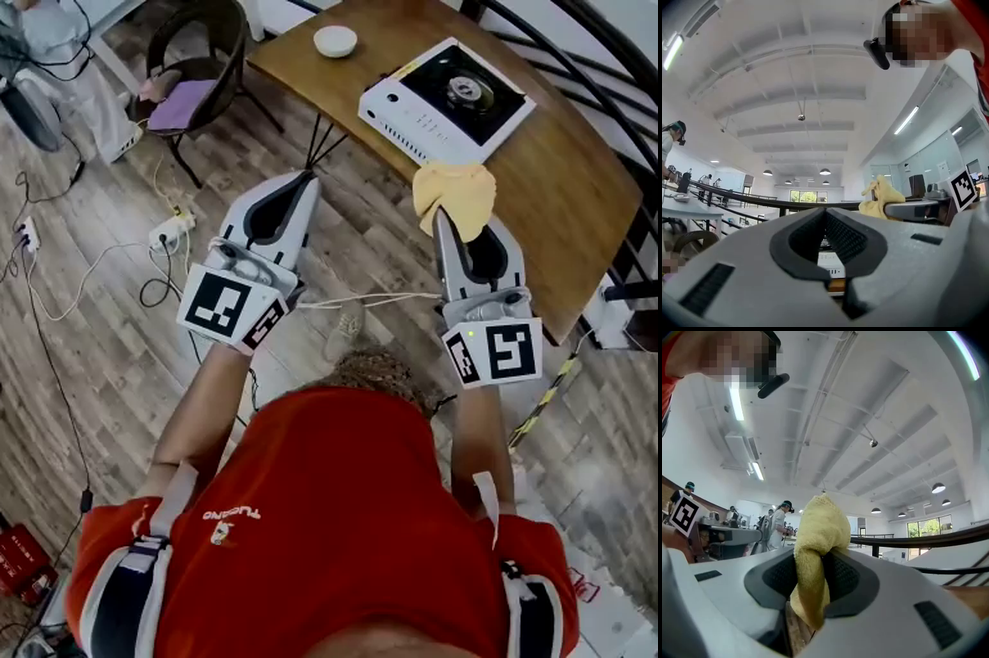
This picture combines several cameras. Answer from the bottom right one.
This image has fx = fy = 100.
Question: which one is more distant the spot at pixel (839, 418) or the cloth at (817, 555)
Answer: spot at pixel (839, 418)

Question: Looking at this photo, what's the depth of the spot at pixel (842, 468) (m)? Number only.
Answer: 3.99

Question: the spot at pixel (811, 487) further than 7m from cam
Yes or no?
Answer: No

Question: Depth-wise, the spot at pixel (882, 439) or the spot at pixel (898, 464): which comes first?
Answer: spot at pixel (882, 439)

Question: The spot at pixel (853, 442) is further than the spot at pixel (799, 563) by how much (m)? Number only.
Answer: 2.57

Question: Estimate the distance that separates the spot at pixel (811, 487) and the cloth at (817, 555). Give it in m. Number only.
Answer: 5.11

